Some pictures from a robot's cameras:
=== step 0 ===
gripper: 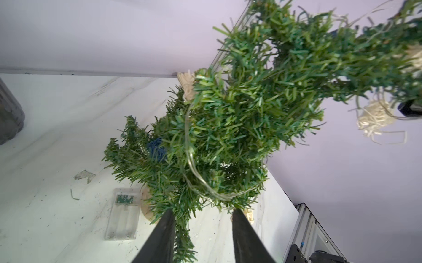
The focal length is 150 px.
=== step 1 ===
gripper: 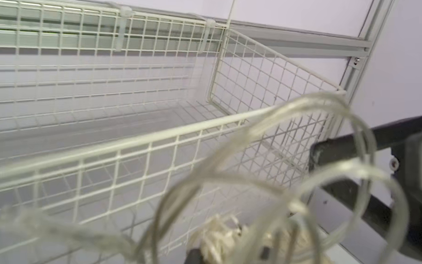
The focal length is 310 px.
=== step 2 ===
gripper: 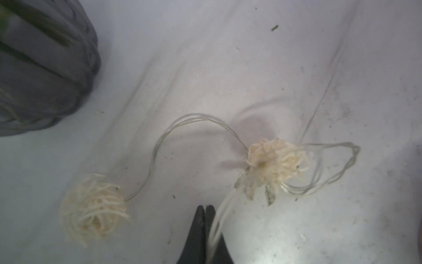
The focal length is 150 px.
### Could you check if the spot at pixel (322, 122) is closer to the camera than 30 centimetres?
yes

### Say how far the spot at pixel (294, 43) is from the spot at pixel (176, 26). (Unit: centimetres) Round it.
Estimated: 10 centimetres.

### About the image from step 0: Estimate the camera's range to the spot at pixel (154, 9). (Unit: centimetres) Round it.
It's 42 centimetres away.

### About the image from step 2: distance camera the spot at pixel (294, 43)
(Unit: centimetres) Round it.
It's roughly 12 centimetres from the lens.

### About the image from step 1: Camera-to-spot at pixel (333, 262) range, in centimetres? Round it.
That's 65 centimetres.

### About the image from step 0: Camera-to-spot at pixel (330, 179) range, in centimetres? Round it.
Approximately 60 centimetres.

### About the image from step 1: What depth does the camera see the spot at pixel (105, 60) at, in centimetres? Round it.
Estimated at 27 centimetres.

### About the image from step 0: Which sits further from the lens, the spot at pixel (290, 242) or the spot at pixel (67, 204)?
The spot at pixel (290, 242) is the more distant one.

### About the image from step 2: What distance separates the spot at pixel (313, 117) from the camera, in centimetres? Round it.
Somewhere near 11 centimetres.

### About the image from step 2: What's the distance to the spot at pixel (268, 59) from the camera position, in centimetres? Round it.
Around 12 centimetres.

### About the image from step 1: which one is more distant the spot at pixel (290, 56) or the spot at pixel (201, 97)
I'd go with the spot at pixel (290, 56).

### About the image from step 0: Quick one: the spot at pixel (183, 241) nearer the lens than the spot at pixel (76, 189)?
yes

